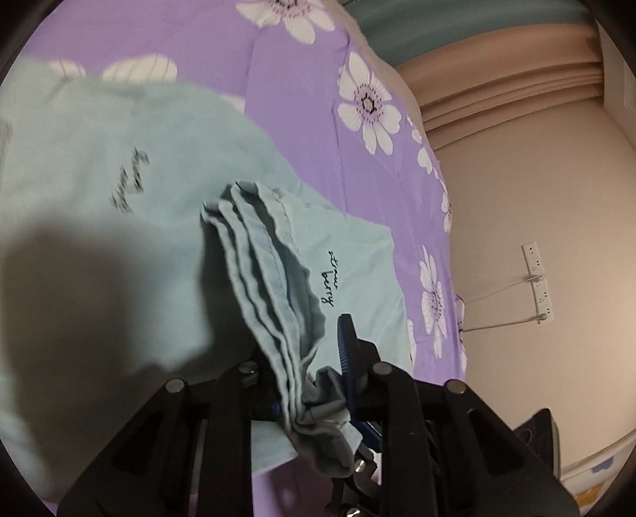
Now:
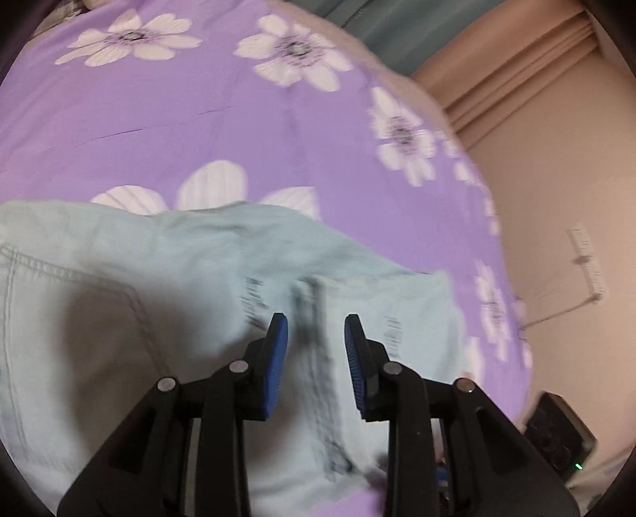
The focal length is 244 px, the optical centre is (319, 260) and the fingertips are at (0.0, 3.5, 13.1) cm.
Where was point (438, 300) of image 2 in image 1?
[382, 258]
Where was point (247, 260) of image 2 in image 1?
[137, 132]
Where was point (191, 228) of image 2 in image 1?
[96, 90]
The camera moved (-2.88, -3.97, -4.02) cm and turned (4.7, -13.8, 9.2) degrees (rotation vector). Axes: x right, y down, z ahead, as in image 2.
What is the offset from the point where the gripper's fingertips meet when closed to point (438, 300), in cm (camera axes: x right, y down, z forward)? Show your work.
Same point in image 1: (382, 258)
Lens distortion: too large to triangulate
Estimated depth ≈ 25.1 cm
Right of the camera ≈ 13.5 cm
Down from the camera ≈ 4.6 cm
Offset = (right, down, depth) - fingertips = (13.5, 4.6, 25.1) - (0.0, 3.5, 13.1) = (13.5, 1.1, 12.0) cm
Between the fingers? no
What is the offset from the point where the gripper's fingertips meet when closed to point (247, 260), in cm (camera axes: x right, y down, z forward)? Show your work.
Same point in image 1: (137, 132)
Lens distortion: too large to triangulate
Estimated depth ≈ 13.7 cm
Right of the camera ≈ -4.2 cm
Down from the camera ≈ 0.0 cm
Offset = (right, down, depth) - fingertips = (-4.2, 0.0, 13.7) - (0.0, 3.5, 13.1) = (-4.2, -3.5, 0.6) cm
Between the fingers? no
